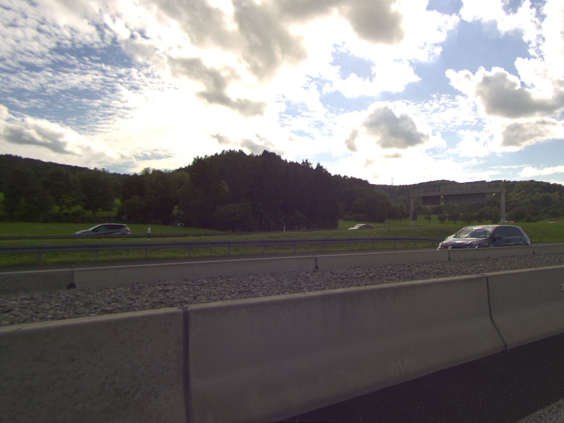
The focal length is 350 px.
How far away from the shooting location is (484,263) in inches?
252

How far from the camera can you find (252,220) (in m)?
75.6

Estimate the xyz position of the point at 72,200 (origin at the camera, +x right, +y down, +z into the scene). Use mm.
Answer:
(-43358, -2218, 74873)

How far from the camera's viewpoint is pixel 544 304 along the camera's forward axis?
4569mm

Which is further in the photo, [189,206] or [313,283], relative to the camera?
[189,206]

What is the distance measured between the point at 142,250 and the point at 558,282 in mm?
15879

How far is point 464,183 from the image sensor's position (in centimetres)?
6660

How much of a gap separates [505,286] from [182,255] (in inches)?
596

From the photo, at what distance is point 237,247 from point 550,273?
18.3 metres

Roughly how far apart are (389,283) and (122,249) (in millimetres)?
18264

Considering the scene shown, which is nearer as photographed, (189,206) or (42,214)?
(42,214)

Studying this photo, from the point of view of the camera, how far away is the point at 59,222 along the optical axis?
6010 cm

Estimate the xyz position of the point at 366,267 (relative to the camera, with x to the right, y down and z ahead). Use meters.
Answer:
(1.41, 0.90, 5.67)

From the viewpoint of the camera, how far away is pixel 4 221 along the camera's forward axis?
5578cm

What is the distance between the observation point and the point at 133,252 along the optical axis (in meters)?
19.6

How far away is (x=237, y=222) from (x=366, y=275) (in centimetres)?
7060

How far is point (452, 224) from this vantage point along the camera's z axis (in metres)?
38.9

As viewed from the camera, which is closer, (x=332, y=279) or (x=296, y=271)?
(x=332, y=279)

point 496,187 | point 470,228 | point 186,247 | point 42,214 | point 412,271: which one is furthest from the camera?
point 42,214

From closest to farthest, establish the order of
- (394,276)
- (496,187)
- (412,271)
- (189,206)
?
(394,276) < (412,271) < (496,187) < (189,206)

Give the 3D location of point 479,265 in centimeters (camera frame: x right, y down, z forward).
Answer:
(350, 92, 594)

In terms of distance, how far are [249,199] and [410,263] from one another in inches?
2807

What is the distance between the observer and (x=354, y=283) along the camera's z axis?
14.5 ft
